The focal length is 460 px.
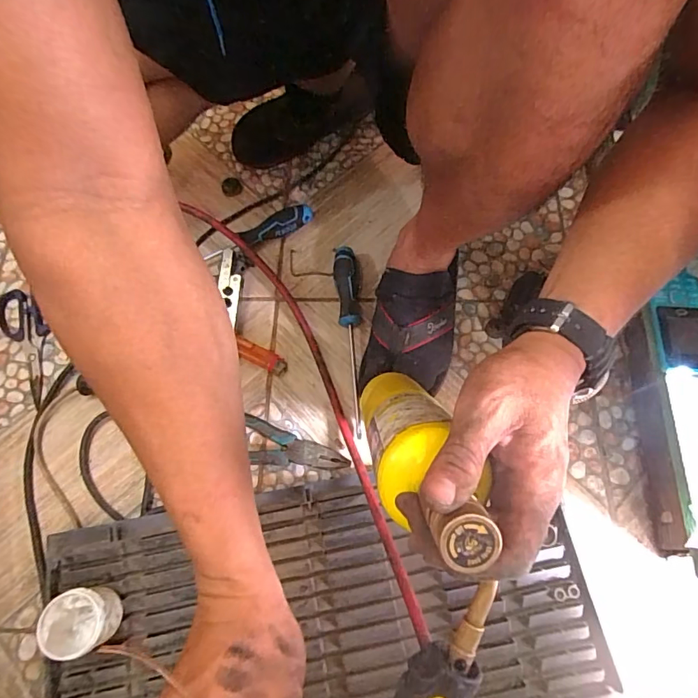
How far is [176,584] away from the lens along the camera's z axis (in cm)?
47.8

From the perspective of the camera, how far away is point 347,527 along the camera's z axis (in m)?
0.49

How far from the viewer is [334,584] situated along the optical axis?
475 mm

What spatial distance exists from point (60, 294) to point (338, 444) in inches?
14.05

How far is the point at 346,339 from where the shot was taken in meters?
0.60

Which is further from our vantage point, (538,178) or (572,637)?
(572,637)

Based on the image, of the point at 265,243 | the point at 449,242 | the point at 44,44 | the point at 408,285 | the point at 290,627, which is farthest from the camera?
the point at 265,243

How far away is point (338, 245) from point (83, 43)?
1.501ft

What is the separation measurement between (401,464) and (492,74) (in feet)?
0.72

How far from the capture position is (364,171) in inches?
27.80

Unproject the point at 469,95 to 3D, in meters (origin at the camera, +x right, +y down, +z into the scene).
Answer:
(0.067, -0.141, 0.259)

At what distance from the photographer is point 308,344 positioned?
596mm

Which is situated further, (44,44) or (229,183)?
(229,183)

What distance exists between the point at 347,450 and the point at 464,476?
0.33 metres

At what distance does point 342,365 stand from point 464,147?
337 millimetres

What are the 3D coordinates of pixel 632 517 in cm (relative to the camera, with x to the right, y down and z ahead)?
(31.5, 18.7, 50.6)

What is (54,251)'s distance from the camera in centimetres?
25.0

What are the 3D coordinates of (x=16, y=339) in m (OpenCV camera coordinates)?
(-0.438, -0.012, 0.618)

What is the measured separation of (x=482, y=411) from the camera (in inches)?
9.26

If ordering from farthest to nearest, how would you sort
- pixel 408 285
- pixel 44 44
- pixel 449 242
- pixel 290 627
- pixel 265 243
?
pixel 265 243 > pixel 408 285 > pixel 449 242 > pixel 290 627 > pixel 44 44

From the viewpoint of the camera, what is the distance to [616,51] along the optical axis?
0.20 meters

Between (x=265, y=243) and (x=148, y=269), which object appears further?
(x=265, y=243)

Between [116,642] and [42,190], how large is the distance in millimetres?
433
